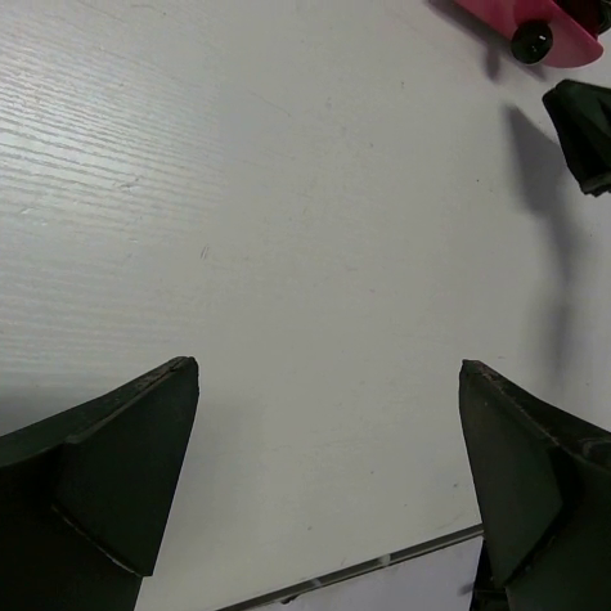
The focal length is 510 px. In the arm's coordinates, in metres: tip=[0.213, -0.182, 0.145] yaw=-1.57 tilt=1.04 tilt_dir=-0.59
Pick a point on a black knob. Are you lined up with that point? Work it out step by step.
Black knob: pixel (531, 41)
Going straight down, the gripper lands at: (146, 329)
Gap right in the image ~ 0.279 m
Gap up in the image ~ 0.202 m
Image right, in the arm's axes = (cos(yaw), sin(yaw)) = (cos(-1.57), sin(-1.57)) = (0.001, -1.000)
Image up, in the arm's axes = (-sin(yaw), cos(yaw)) = (1.000, 0.001)
Move = gap right * image right + gap up * image up = 0.279 * (0.001, -1.000) + 0.202 * (1.000, 0.001) = (0.202, -0.279) m
Target = tip + move = (0.213, -0.182) + (0.202, -0.279) = (0.415, -0.461) m
Length of the move = sqrt(0.202**2 + (-0.279)**2) = 0.344 m
Lined up (within 0.02 m)? 0.344 >= 0.02, so no
